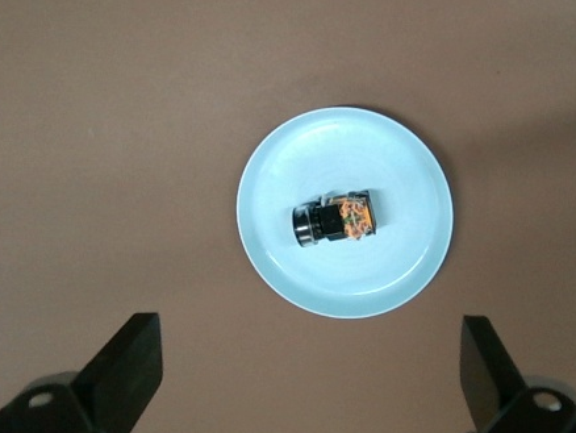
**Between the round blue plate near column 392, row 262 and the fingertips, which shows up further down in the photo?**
The fingertips.

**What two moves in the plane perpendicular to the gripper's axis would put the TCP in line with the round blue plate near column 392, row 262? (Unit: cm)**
Right: 5.3 centimeters / down: 6.1 centimeters.

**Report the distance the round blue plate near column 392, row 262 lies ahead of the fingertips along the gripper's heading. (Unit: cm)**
~28.0 centimeters.

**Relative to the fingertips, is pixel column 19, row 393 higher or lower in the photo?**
Lower.

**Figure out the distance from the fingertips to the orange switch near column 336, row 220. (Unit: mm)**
~255 millimeters.

